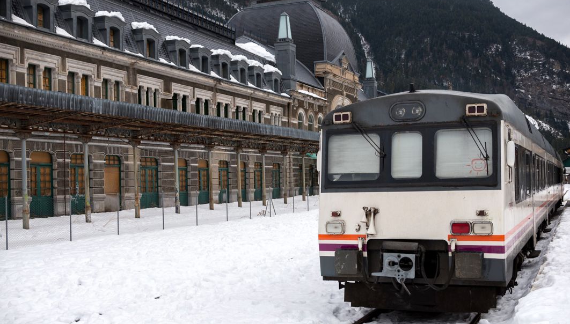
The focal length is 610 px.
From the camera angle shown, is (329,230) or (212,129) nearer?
(329,230)

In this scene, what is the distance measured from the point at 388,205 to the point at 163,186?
87.6 feet

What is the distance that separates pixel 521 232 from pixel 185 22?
3604cm

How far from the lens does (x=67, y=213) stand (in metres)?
27.2

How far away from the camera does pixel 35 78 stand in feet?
84.7

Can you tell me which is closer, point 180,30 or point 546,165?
point 546,165

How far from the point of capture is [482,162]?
8.37 meters

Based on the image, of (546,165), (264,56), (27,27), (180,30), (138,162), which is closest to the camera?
(546,165)

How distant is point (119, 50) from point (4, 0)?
6551mm

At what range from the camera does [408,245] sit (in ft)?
27.5

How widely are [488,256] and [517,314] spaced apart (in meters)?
0.80

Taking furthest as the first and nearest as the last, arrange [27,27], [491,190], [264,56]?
[264,56] > [27,27] > [491,190]

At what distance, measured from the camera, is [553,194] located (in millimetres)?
21060

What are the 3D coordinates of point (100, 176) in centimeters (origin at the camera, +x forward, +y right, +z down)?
(2938, -892, 71)

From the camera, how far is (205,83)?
3777 cm

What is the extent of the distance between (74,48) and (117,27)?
3.34 metres

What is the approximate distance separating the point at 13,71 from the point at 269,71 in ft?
78.9

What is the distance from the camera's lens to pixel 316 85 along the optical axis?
175 feet

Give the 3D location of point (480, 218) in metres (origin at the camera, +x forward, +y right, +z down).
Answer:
(8.27, 2.64, 0.76)

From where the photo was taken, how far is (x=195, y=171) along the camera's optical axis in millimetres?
37084

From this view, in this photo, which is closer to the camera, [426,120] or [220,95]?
[426,120]

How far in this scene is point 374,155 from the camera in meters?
8.89

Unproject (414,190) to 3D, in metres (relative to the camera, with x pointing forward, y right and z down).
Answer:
(8.62, 1.82, 0.40)
